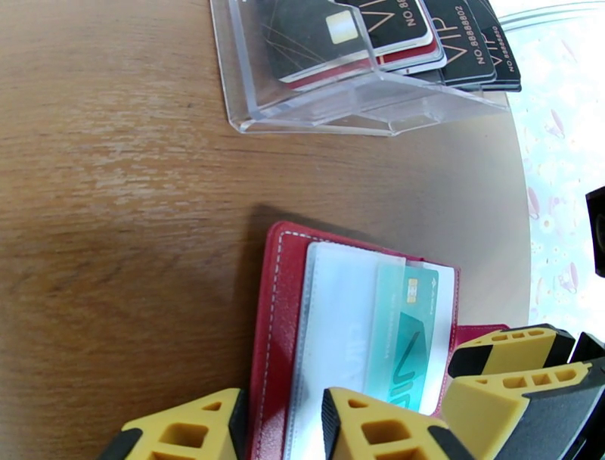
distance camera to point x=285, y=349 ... 3.4 inches.
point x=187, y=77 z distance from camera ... 3.1 inches.
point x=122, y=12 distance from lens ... 2.6 inches.
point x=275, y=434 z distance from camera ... 3.3 inches.
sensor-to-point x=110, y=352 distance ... 2.6 inches.
